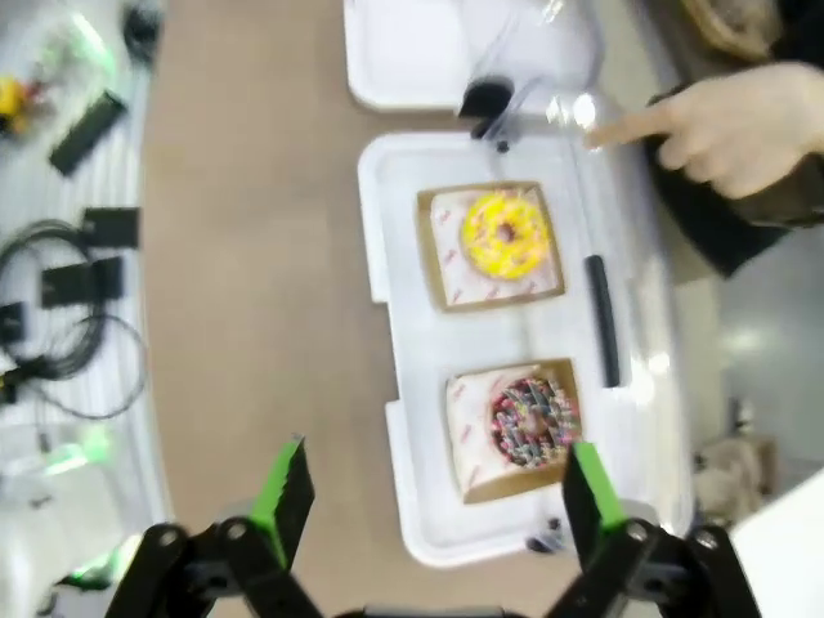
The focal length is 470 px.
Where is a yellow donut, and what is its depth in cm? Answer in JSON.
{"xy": [505, 234], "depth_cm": 47.5}
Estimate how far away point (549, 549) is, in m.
0.421
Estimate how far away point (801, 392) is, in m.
1.576
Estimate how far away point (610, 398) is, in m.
0.502
